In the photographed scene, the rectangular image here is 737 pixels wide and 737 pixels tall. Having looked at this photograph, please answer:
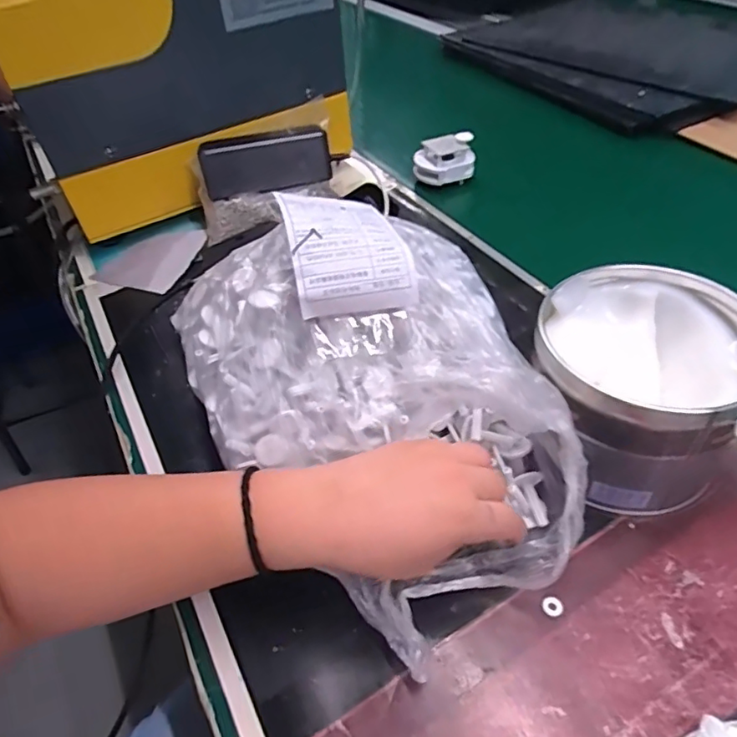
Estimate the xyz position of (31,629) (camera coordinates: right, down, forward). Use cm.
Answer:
(-17.4, 13.5, 28.5)

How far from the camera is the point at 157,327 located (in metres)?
0.495

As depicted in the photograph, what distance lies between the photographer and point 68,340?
132.6cm

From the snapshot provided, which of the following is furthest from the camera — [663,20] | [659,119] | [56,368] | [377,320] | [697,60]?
[56,368]

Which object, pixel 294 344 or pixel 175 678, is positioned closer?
pixel 294 344

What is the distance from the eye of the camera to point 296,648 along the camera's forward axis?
0.309 metres

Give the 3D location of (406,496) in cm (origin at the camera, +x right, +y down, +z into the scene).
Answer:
(1.9, 6.5, 28.1)

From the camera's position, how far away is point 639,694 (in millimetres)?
280

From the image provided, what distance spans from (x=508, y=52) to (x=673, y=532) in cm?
84.7

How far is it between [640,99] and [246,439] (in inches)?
28.66

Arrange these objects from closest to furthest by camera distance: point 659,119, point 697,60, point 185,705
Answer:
point 185,705 → point 659,119 → point 697,60

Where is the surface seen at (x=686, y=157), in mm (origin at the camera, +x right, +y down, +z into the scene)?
(395, -262, 684)

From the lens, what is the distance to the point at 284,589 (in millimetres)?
330

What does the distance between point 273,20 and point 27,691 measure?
66.8 cm

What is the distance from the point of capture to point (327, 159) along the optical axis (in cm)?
57.8

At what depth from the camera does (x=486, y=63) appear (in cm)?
90.8

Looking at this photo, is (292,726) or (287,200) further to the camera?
(287,200)

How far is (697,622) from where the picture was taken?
0.991 feet

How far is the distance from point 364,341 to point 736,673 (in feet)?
0.868

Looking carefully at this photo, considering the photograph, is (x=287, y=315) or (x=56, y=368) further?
(x=56, y=368)

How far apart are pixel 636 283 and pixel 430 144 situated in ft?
1.252

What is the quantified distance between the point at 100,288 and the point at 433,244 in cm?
37.0

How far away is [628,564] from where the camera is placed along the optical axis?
327 millimetres
